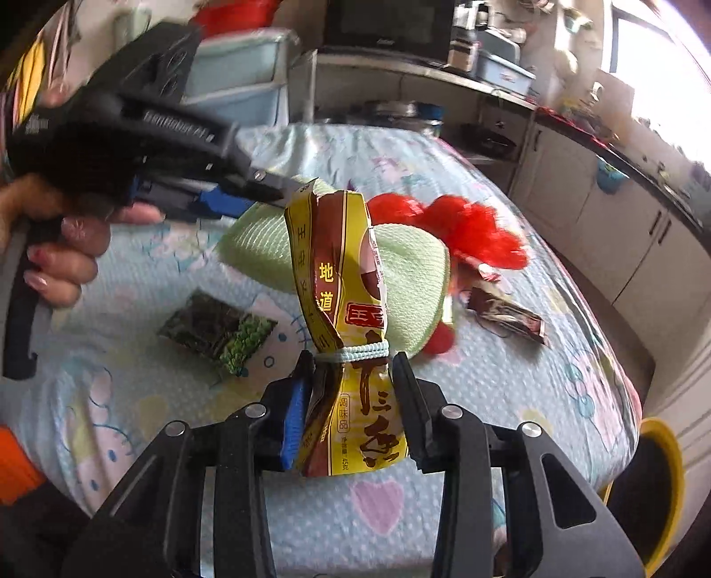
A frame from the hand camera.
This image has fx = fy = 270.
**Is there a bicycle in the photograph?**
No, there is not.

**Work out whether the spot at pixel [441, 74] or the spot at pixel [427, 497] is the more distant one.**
The spot at pixel [441, 74] is the more distant one.

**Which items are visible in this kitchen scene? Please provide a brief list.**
Snack packets, green cloth, table, cabinets, gripper

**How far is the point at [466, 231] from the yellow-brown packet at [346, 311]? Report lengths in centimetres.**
approx 13.5 cm

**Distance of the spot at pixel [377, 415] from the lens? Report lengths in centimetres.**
Maybe 9.9 cm.

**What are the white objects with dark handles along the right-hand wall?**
Kitchen cabinets

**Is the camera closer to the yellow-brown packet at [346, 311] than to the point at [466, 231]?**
Yes.

